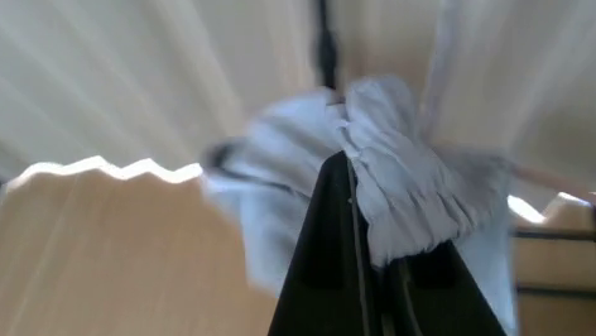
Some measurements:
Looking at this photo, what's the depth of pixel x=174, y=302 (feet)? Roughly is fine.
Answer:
The distance from the camera to pixel x=174, y=302 is 4 feet.
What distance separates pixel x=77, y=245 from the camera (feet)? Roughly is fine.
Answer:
The distance between the lens and pixel x=77, y=245 is 5 feet.
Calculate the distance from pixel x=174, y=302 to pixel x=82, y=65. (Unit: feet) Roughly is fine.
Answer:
The actual distance between pixel x=174, y=302 and pixel x=82, y=65 is close to 2 feet.
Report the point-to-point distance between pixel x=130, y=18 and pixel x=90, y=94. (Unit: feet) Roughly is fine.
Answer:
Straight-line distance, pixel x=130, y=18 to pixel x=90, y=94: 1 foot.
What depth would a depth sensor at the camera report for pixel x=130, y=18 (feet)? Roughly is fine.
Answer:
The distance between the lens and pixel x=130, y=18 is 3 feet.
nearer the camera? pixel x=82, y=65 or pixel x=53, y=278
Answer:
Of pixel x=82, y=65 and pixel x=53, y=278, the lower depth value goes to pixel x=82, y=65.
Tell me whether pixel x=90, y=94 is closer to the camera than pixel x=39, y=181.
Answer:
yes
